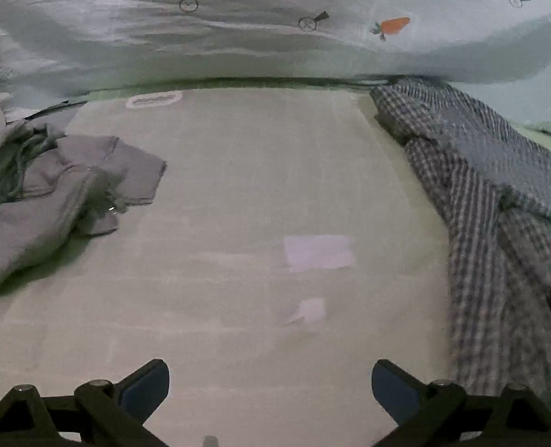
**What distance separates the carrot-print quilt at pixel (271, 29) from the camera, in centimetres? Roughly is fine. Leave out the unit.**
49

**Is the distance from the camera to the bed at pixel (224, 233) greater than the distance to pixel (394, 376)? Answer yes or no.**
Yes

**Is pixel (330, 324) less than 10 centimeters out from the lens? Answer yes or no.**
No

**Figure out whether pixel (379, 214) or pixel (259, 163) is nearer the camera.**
pixel (379, 214)

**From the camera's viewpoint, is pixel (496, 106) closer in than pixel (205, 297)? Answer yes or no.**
No

